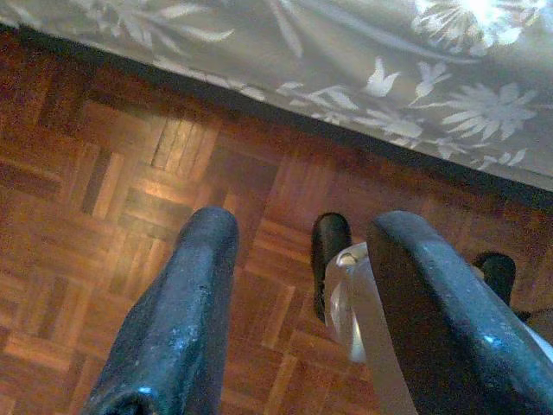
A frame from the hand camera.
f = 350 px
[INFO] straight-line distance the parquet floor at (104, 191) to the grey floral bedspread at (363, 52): 58.1 cm
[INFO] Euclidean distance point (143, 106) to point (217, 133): 15.5 cm
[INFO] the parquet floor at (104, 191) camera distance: 69.1 cm
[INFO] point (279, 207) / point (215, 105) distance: 22.9 cm
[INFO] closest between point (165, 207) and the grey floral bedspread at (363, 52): The grey floral bedspread at (363, 52)
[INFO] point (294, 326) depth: 68.0 cm
